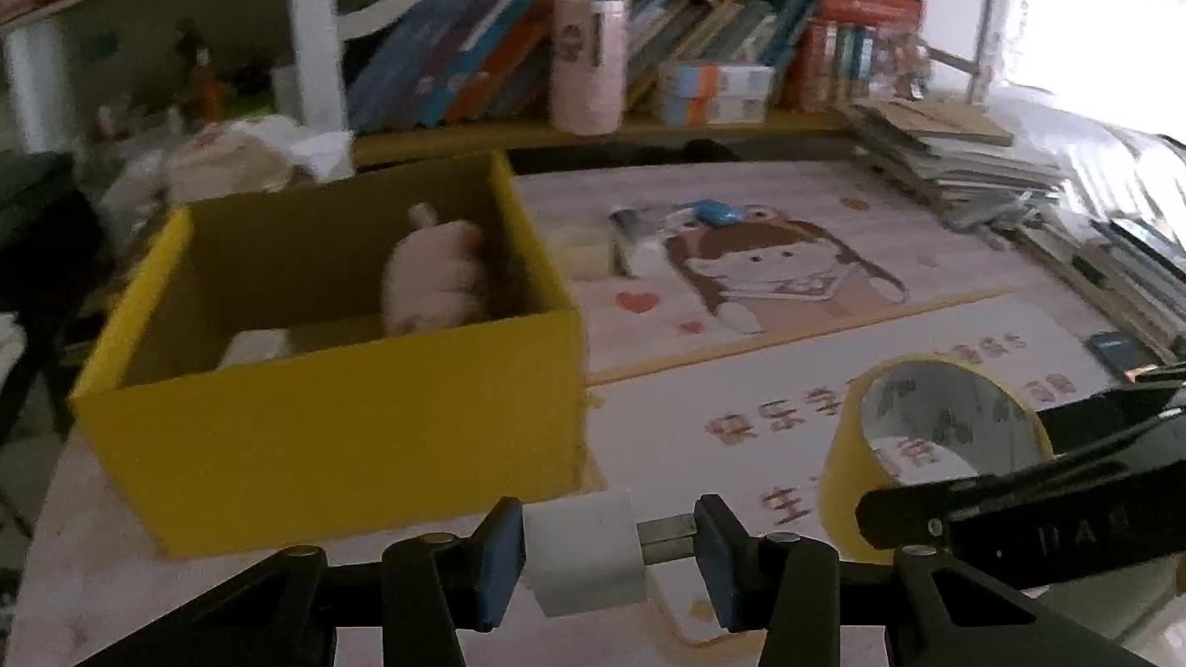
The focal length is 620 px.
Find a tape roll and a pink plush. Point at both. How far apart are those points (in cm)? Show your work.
Tape roll: at (931, 436), depth: about 24.7 cm
Pink plush: at (434, 281), depth: about 38.3 cm
Difference across the image: about 26.7 cm
Depth difference = 38.3 - 24.7 = 13.6 cm
Distance = sqrt(difference across the image^2 + depth difference^2) = sqrt(26.7^2 + 13.6^2) = 30.0 cm
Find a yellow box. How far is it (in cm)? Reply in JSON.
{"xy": [338, 444], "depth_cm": 25.8}
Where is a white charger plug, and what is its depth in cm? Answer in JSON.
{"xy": [585, 561], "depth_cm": 13.8}
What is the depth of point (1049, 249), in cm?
60.8
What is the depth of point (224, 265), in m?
0.384
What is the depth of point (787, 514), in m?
0.327
